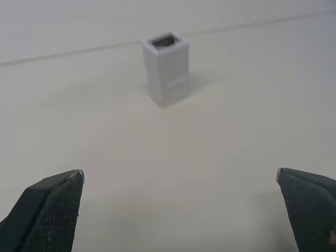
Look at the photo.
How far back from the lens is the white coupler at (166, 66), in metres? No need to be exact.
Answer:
0.15 metres
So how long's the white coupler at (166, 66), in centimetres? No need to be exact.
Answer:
4 centimetres
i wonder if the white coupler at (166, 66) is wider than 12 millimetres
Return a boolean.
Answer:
True
